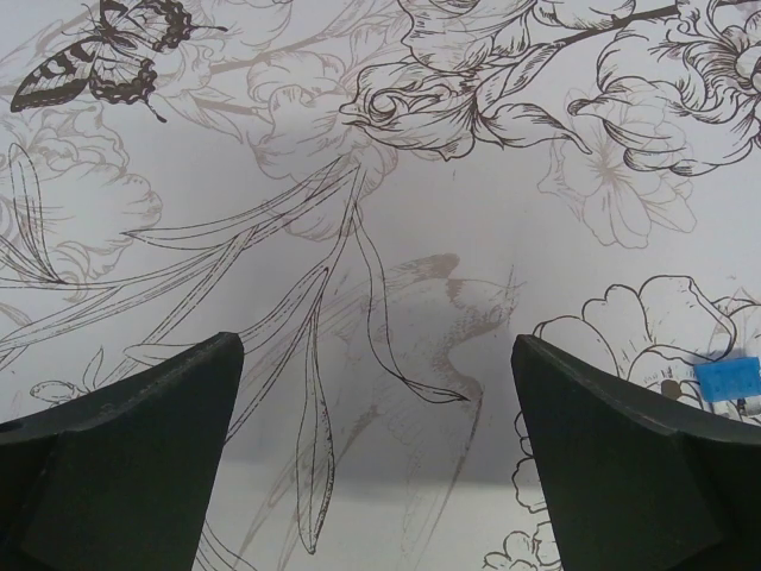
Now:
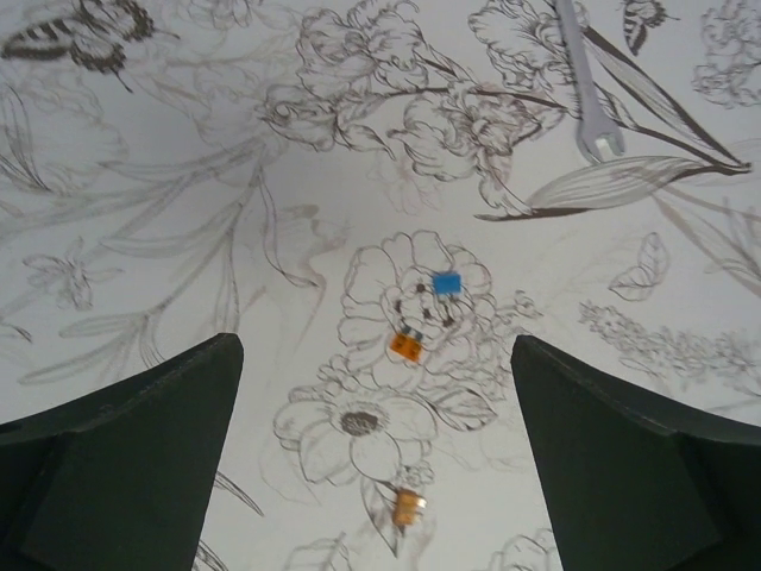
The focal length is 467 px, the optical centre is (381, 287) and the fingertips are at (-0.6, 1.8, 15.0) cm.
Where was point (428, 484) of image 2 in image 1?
out of view
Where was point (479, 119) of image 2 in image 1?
[750, 47]
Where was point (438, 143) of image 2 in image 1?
[669, 107]
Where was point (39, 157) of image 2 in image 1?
[52, 236]
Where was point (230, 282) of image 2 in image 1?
[317, 403]
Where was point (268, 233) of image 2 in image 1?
[374, 312]
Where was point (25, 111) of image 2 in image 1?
[36, 175]
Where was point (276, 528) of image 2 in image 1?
out of view
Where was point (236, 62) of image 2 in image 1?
[307, 46]
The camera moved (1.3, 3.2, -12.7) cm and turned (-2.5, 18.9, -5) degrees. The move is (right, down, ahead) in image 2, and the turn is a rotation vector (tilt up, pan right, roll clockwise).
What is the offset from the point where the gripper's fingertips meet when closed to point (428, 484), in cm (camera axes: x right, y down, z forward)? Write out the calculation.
Same point in image 1: out of view, so can't triangulate
Depth ≈ 29.0 cm
Right of the camera = (x - centre x) · depth / focal length = (428 - 381) · 29.0 / 467 = 2.9 cm
Down from the camera = (y - centre y) · depth / focal length = (484 - 287) · 29.0 / 467 = 12.2 cm
From the fingertips = (right, down, depth) - fingertips = (2.9, 12.2, 29.0) - (-0.6, 1.8, 15.0) = (3.5, 10.4, 14.0) cm
Between the fingers? no
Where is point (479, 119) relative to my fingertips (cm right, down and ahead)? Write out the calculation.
Same point in image 1: (750, 47)
Lens distortion: small
With the camera's turn undone = (750, 47) rotated by (2.5, -18.9, 5) degrees = (566, 88)
Disparity in x = 566 - 479 = 87 px
Pixels from centre = 566 - 381 = 185 px
Depth = (focal length · move right - pixels from centre · move ahead) / disparity = (467 · 1.3 - 185 · (-12.7)) / 87 = (607.1 - (-2349.5)) / 87 = 2956.6 / 87 = 34.0 cm
Right of the camera = (x - centre x) · depth / focal length = (479 - 381) · 34.0 / 467 = 7.1 cm
Down from the camera = (y - centre y) · depth / focal length = (119 - 287) · 34.0 / 467 = -12.2 cm
From the fingertips = (right, down, depth) - fingertips = (7.1, -12.2, 34.0) - (-0.6, 1.8, 15.0) = (7.7, -14.0, 19.0) cm
Between the fingers? no
